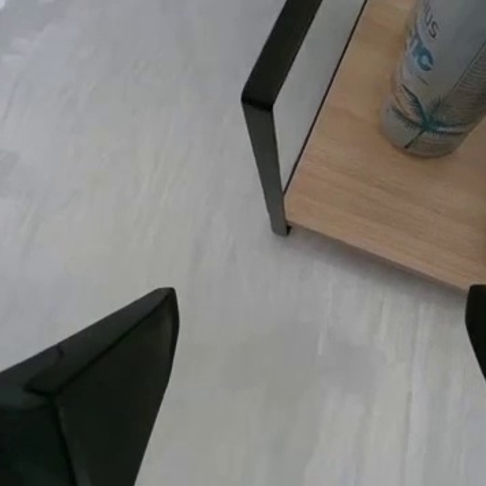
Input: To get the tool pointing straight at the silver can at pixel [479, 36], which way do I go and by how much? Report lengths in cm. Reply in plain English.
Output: About 6 cm right and 7 cm up.
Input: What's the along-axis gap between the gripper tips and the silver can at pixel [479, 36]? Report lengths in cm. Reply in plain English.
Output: That'd be 9 cm.
